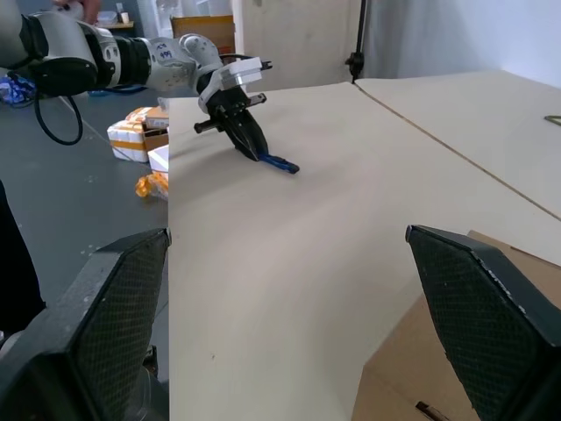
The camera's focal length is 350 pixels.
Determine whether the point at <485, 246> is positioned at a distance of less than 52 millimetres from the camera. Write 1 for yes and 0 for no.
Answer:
0
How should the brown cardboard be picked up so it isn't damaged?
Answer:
Grip an edge gently, without crushing.
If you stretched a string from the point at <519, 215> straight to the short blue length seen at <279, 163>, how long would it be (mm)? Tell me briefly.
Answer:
Around 276 millimetres, point to point.
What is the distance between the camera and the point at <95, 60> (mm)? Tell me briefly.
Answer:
The depth is 373 millimetres.
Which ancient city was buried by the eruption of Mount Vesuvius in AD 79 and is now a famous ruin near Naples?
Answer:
Pompeii was buried by that eruption.
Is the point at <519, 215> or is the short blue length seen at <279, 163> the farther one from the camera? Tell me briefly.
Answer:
The short blue length seen at <279, 163> sits farther back.
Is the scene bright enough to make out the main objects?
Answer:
Yes, the lighting is bright enough to see the main objects clearly.
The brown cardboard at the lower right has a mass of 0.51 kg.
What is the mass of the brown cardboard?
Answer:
The brown cardboard has a mass of 0.51 kg.
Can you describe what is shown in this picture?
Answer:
A robot arm with a dark gripper reaches over a pale tabletop, with brown cardboard at the lower right, two dark gripper fingers in the foreground and some white boxes on the floor.
